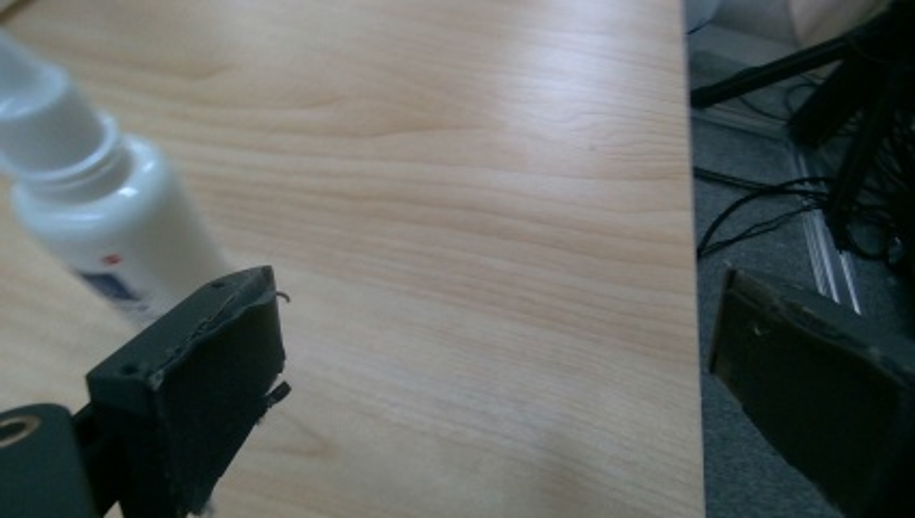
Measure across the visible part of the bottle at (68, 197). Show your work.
True size: about 2.7 cm
Edges: (33, 236), (129, 134)
Size in the image = sqrt((129 - 33)^2 + (236 - 134)^2) = 140 px
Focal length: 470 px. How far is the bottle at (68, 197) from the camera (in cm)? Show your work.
Distance from the camera = focal length * true size / size in the image = 470 * 2.7 / 140 = 9.1 cm
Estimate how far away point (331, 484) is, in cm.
11.6
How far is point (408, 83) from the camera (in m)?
0.203
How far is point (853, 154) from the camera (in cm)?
96.6
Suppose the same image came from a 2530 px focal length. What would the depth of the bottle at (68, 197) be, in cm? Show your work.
Distance from the camera = focal length * true size / size in the image = 2530 * 2.7 / 140 = 48.8 cm
